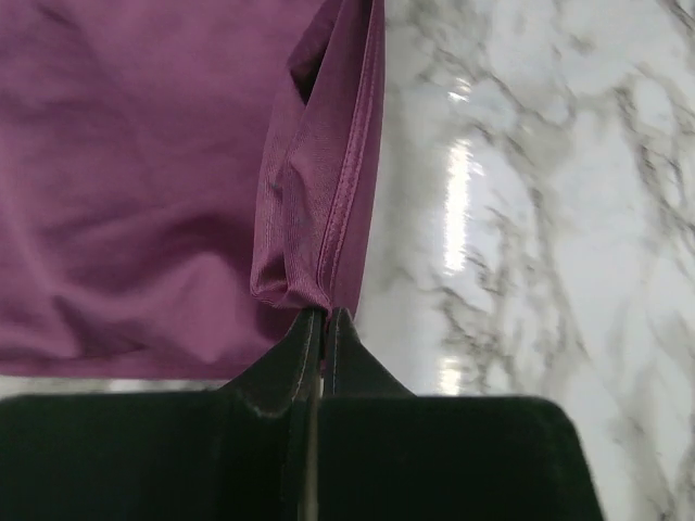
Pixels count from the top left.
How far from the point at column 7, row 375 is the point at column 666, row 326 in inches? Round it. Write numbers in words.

fourteen inches

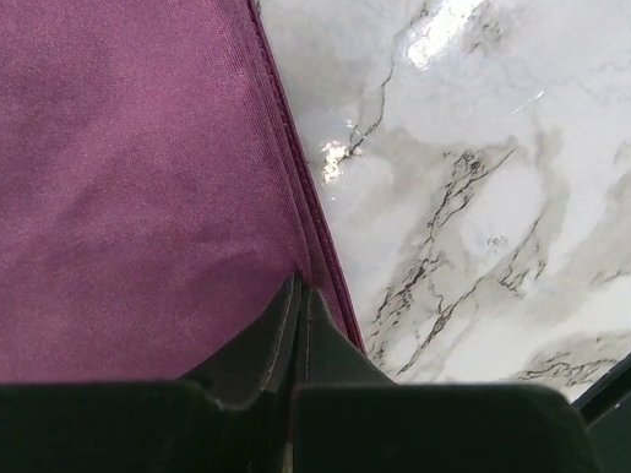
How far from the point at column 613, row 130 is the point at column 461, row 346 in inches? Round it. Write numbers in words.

four inches

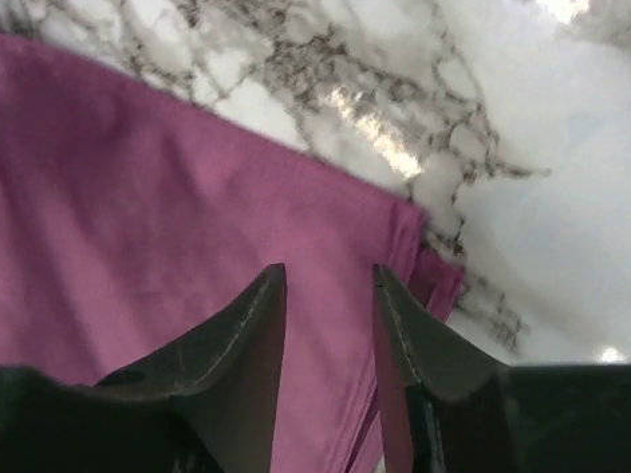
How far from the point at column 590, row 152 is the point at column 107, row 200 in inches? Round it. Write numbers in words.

seven inches

